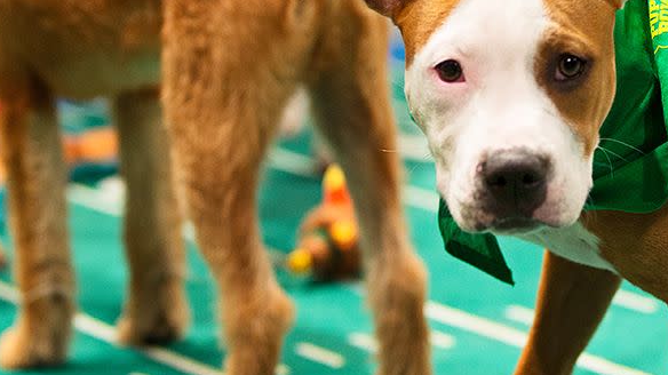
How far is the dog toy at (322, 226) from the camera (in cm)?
496.9
